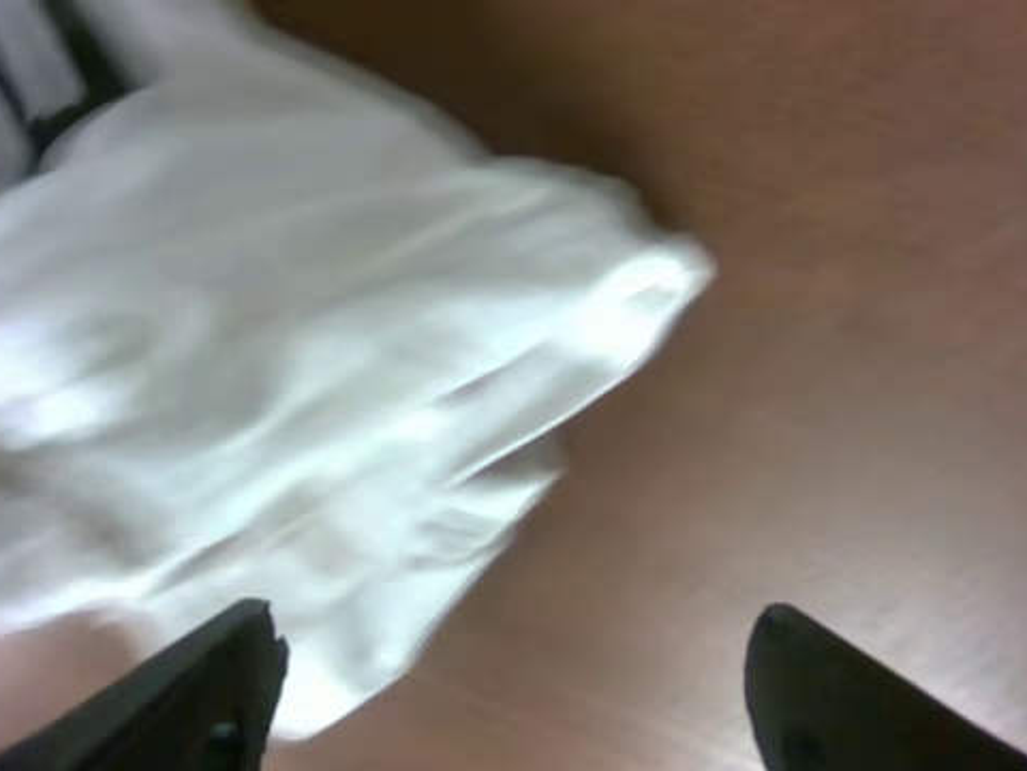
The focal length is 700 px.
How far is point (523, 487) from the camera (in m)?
0.213
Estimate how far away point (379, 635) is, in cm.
22.7
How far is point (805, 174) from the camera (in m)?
0.184
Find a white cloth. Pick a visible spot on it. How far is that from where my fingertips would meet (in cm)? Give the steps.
Where the fingertips would meet: pixel (510, 638), depth ≈ 9.5 cm
White cloth: pixel (244, 345), depth ≈ 18.5 cm
Ahead = object depth - fingertip depth = 18.5 - 9.5 = 9.0 cm
Right of the fingertips ≈ -7.1 cm
Down from the fingertips ≈ -4.5 cm
Straight-line distance = sqrt(ahead^2 + right^2 + down^2) = sqrt(9.0^2 + (-7.1)^2 + (-4.5)^2) = 12.3 cm
